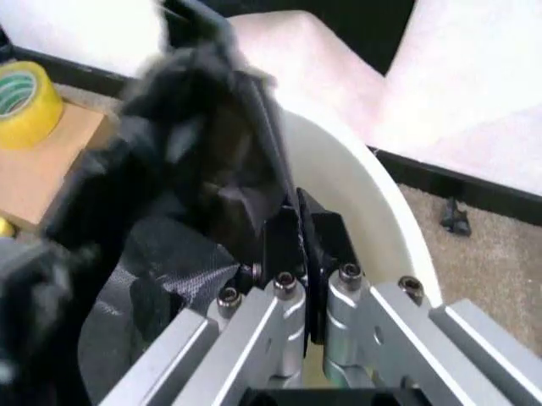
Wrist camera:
Is the point at (355, 50) nearer to the camera than the point at (27, 47), or the other way round?
The point at (355, 50) sits closer.
What distance is the point at (31, 110) from the camera at?
About 46.3 centimetres from the camera.
Looking at this photo, is the point at (85, 52) farther from the camera than the point at (497, 53)? True or false?
true
Am I right that the point at (250, 313) is closer to the camera than the point at (534, 46), or not? True or false?
true
